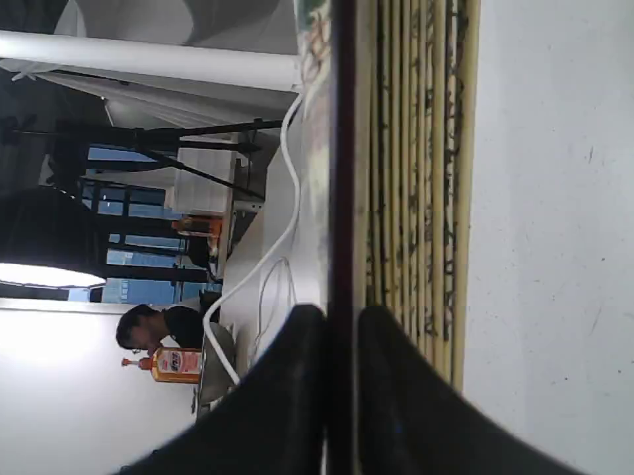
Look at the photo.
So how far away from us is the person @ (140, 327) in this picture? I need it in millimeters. Estimated at 3108 mm.
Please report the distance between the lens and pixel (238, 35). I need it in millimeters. The depth is 2270 mm.
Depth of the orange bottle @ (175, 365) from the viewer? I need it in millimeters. About 1819 mm from the camera.
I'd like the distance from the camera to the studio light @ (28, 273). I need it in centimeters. Around 354.6 cm.
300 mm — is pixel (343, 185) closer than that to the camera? yep
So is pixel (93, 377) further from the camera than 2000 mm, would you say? yep
